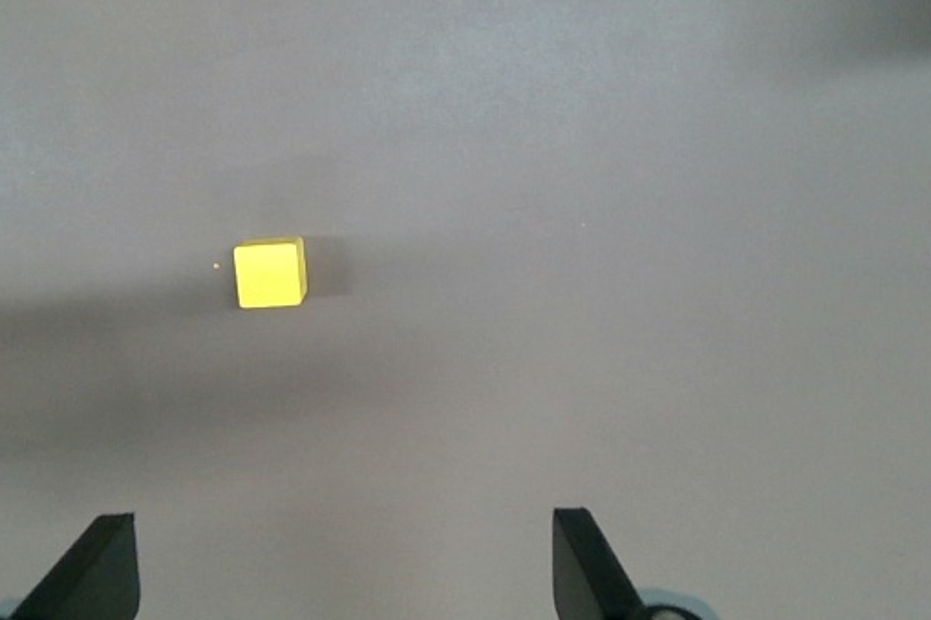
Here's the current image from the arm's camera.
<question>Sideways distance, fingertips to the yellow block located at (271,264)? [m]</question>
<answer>Left 0.079 metres.</answer>
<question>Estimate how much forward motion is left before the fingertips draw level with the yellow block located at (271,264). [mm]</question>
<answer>Approx. 391 millimetres.</answer>
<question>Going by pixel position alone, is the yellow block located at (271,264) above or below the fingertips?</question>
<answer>Above.</answer>
